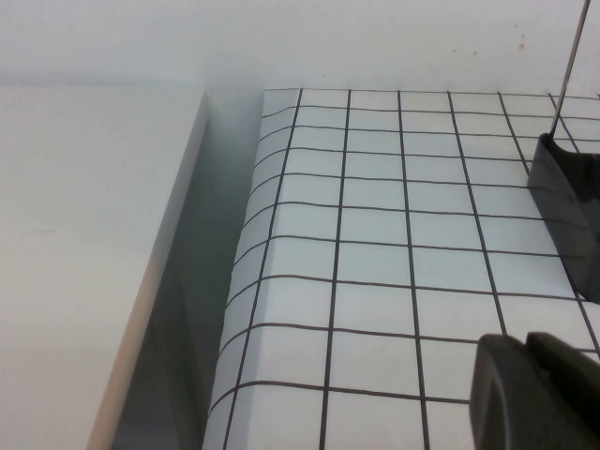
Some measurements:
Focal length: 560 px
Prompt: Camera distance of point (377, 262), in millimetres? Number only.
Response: 364

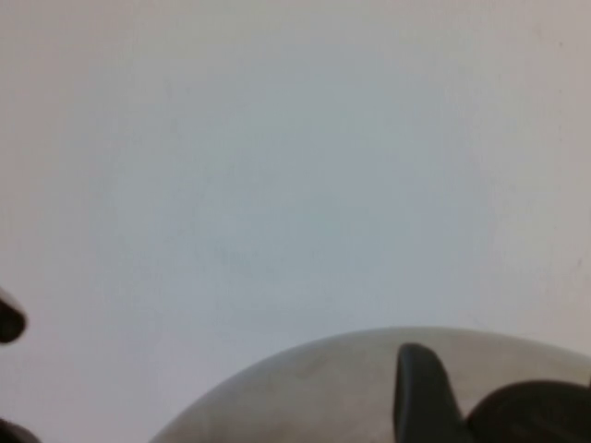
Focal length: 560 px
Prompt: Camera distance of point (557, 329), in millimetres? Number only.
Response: 407

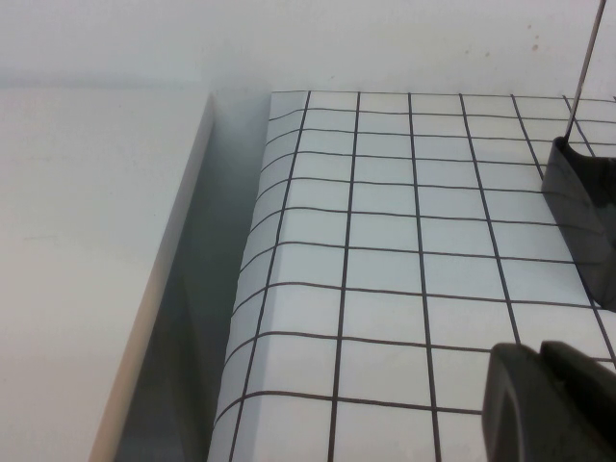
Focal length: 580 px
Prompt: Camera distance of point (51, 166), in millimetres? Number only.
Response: 463

